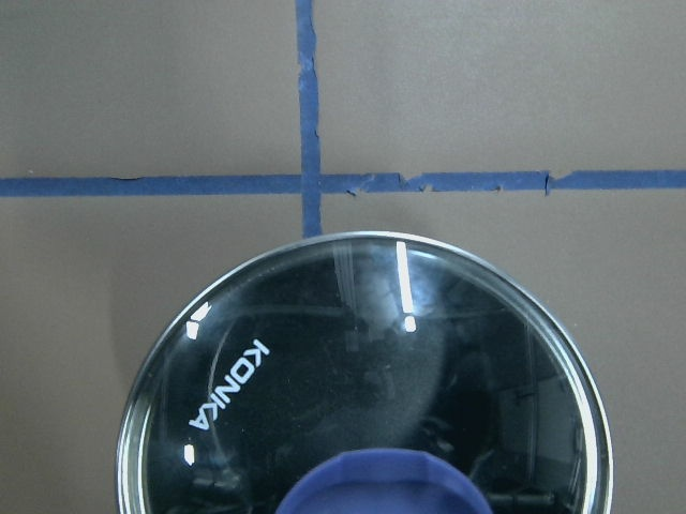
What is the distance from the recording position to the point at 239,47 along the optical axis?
26.0 centimetres

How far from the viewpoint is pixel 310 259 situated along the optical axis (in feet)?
0.709

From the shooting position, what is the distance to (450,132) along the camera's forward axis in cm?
26.4

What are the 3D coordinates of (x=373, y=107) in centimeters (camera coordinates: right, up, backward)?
(1.6, 8.0, -26.3)

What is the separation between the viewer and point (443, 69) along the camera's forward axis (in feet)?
0.861

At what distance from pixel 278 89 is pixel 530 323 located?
6.71 inches

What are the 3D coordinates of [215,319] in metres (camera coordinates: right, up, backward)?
(-0.056, -0.026, -0.219)

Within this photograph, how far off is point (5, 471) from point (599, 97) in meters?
0.374

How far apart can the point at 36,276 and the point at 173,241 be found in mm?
74

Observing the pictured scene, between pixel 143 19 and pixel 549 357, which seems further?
pixel 143 19

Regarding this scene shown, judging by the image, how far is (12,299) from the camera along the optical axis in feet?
0.860

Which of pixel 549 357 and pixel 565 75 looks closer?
pixel 549 357

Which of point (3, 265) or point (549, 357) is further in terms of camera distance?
point (3, 265)

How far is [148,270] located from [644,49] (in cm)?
28.8

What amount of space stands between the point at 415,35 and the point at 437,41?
1.2cm

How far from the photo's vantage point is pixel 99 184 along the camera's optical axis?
0.857ft

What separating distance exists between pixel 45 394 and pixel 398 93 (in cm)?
24.6

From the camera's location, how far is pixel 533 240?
0.266 meters

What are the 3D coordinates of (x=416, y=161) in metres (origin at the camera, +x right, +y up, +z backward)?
(0.039, 0.052, -0.264)

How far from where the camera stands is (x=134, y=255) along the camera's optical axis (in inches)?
10.34

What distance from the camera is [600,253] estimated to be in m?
0.267
